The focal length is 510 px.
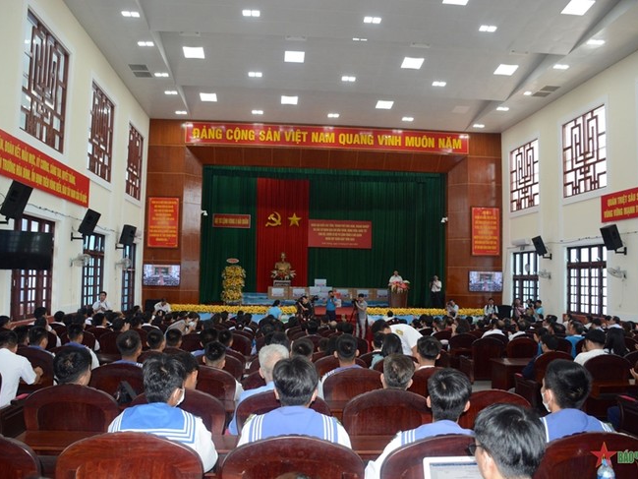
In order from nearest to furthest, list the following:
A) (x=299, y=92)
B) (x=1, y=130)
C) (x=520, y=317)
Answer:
(x=1, y=130)
(x=520, y=317)
(x=299, y=92)

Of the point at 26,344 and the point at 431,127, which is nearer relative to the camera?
the point at 26,344

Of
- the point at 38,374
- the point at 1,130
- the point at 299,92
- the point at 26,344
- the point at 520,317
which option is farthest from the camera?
the point at 299,92

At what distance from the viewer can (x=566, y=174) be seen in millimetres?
13550

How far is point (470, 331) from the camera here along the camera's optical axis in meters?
8.34

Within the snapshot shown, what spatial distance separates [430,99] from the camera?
14.6m

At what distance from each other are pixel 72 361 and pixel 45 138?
7.66 m

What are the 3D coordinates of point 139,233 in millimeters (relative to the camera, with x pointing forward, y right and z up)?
(15461, -5450, 178)

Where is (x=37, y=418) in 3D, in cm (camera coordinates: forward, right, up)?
(269, -149, -95)

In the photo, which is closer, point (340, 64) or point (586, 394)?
point (586, 394)

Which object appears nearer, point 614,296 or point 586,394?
point 586,394

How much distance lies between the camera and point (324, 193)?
2070cm

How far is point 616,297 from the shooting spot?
11.2 metres

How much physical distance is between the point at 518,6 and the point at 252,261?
13.5 meters

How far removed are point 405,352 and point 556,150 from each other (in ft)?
32.5

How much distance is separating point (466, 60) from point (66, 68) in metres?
8.71

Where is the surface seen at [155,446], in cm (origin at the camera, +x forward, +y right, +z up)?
(167, -53, -68)

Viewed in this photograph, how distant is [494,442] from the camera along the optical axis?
56.8 inches

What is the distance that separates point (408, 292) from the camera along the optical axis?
1943cm

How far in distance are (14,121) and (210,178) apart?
1119cm

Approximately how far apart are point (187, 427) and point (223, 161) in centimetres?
1575

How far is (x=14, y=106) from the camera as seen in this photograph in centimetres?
793

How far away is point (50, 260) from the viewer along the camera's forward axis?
8245mm
